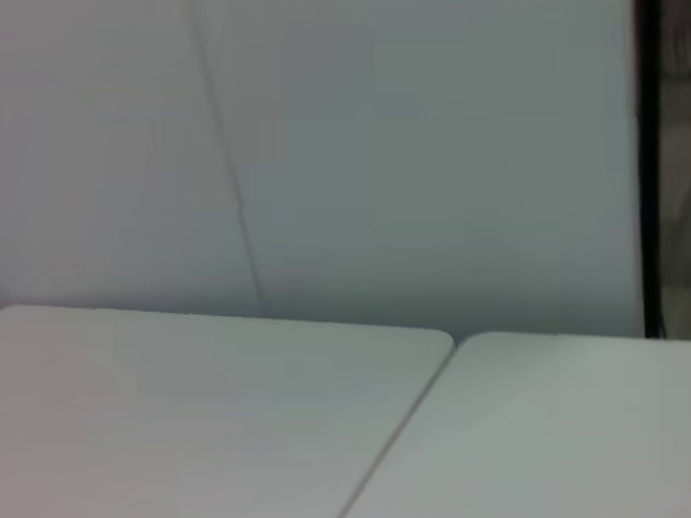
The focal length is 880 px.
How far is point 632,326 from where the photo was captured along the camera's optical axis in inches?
31.84

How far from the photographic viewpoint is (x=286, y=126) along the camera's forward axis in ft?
2.785

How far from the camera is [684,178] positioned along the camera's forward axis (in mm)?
2495

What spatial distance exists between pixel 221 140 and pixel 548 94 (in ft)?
1.073

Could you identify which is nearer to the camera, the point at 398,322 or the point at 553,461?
the point at 553,461

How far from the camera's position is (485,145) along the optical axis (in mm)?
782

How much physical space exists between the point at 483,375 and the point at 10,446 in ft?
1.392

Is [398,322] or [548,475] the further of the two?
[398,322]

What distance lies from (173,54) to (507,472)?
507mm

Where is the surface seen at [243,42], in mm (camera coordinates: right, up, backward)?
(-95, 201, -827)

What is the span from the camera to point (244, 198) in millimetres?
903

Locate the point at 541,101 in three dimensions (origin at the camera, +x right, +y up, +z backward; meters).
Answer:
(0.166, 0.133, -0.747)

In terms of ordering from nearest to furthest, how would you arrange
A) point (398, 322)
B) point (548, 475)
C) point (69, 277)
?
point (548, 475)
point (398, 322)
point (69, 277)

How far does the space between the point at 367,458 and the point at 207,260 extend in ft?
1.207

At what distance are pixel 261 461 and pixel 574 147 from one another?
1.216 feet

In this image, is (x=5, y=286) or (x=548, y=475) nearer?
(x=548, y=475)

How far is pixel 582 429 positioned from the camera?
25.30 inches

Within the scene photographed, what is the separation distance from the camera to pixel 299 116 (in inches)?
33.02

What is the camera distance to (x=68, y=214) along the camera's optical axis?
3.269 ft

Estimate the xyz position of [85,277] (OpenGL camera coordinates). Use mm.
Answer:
(-301, -22, -1031)

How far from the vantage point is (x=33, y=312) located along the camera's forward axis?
107.5cm

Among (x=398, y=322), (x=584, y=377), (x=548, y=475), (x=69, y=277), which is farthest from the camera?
(x=69, y=277)

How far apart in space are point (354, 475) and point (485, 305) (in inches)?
10.55
